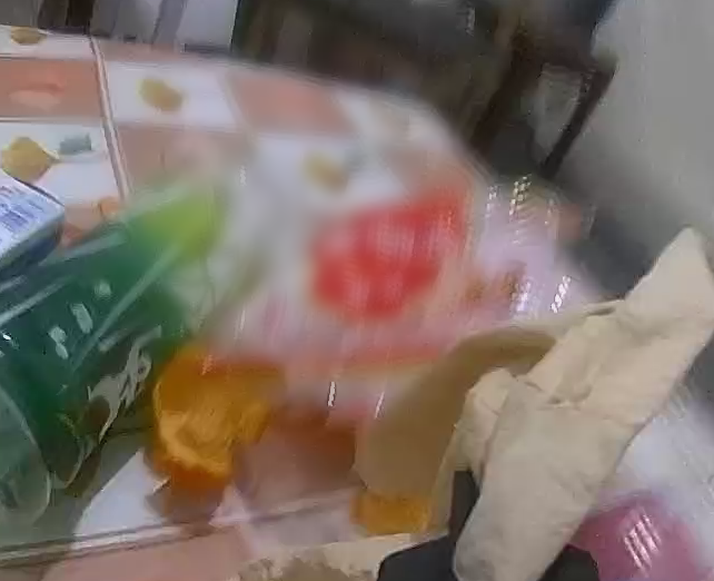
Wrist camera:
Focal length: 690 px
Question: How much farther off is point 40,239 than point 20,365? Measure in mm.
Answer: 75 mm

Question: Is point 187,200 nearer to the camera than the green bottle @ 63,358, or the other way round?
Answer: the green bottle @ 63,358

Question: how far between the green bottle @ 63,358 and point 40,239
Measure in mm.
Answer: 82 mm

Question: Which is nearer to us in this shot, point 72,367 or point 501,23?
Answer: point 72,367

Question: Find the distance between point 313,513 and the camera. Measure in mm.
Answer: 241 mm

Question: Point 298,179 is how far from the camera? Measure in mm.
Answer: 428 mm

